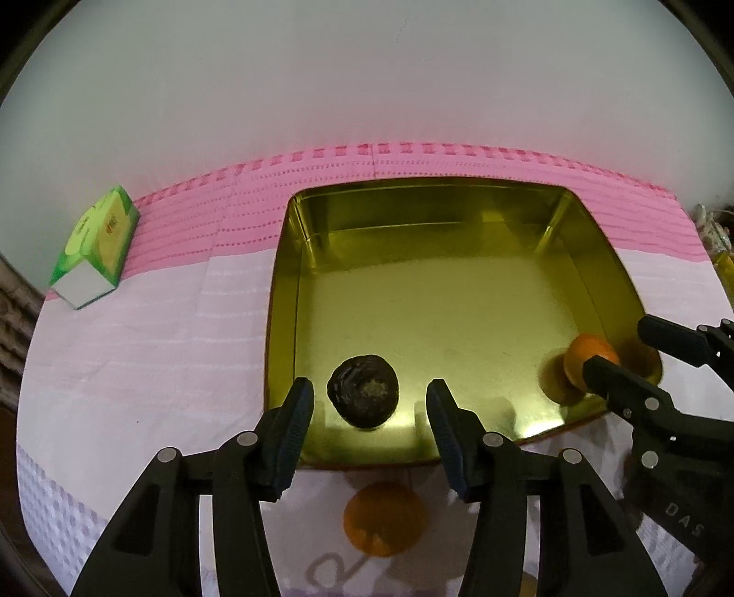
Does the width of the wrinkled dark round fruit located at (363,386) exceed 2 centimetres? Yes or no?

Yes.

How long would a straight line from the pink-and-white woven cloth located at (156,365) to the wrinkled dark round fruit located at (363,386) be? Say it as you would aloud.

Seventeen centimetres.

